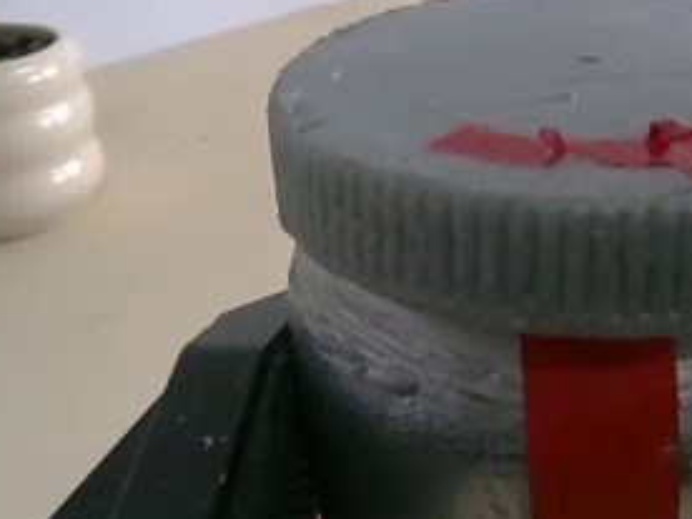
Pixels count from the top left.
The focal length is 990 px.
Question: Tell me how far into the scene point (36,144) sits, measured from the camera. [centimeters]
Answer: 47.7 cm.

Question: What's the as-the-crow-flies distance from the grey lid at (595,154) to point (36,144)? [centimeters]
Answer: 44.6 cm.

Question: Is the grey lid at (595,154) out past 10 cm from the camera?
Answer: No.

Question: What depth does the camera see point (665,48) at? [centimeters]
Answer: 8.1 cm.

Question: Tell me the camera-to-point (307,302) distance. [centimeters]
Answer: 7.7 cm.

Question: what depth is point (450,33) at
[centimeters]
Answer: 8.6 cm.

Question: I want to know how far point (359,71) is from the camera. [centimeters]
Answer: 7.8 cm.

